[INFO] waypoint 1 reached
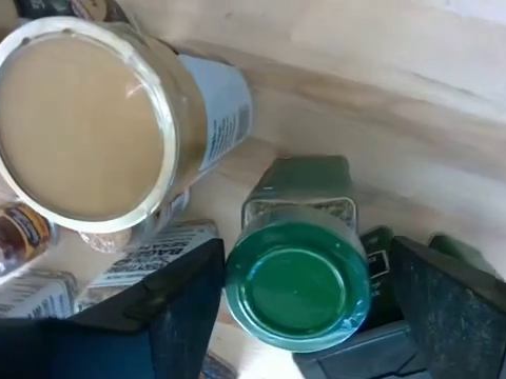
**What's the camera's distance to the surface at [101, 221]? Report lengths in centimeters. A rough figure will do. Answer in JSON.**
{"result_cm": 10}

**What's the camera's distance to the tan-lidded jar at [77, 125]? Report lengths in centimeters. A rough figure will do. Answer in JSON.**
{"result_cm": 9}

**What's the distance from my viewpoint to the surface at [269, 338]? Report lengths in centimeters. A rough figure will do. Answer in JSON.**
{"result_cm": 10}

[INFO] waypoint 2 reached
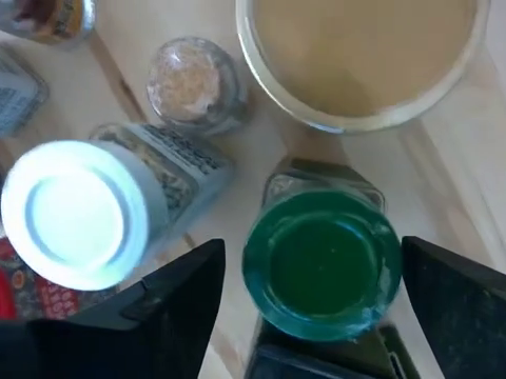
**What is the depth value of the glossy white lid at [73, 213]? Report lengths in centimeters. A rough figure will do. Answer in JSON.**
{"result_cm": 10}

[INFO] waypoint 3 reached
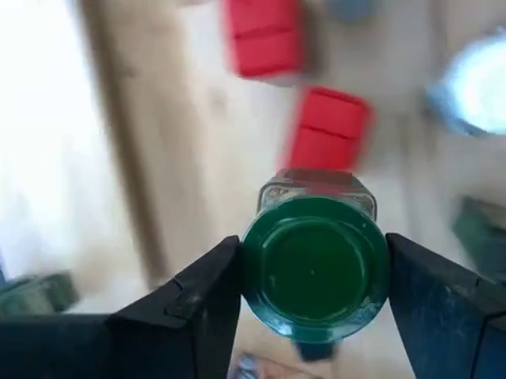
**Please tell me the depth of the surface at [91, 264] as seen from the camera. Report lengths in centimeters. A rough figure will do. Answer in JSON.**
{"result_cm": 36}

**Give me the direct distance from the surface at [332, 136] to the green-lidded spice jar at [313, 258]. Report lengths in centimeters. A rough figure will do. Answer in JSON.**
{"result_cm": 14}

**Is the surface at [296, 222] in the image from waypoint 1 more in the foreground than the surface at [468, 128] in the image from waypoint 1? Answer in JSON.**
{"result": true}

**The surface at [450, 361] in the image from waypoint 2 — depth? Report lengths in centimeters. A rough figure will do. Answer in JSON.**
{"result_cm": 8}

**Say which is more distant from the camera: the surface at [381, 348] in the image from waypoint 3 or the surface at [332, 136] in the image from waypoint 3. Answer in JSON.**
{"result": "surface at [381, 348] in the image from waypoint 3"}

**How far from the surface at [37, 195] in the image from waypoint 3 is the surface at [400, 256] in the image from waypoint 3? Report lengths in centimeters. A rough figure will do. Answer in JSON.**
{"result_cm": 38}

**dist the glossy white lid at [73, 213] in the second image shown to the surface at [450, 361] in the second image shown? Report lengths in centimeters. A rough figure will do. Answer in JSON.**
{"result_cm": 11}

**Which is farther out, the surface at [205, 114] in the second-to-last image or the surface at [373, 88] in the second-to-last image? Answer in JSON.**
{"result": "surface at [205, 114] in the second-to-last image"}

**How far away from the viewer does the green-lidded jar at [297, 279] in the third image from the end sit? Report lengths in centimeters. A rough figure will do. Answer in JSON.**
{"result_cm": 9}

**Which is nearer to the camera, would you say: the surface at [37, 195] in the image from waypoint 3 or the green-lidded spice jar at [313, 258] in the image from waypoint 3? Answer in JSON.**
{"result": "green-lidded spice jar at [313, 258] in the image from waypoint 3"}

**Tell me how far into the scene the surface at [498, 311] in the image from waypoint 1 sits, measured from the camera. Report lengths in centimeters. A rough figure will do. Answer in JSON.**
{"result_cm": 6}

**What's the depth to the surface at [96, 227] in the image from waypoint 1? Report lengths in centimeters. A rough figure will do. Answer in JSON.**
{"result_cm": 10}

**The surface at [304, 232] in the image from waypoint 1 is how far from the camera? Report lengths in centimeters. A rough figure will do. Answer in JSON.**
{"result_cm": 9}

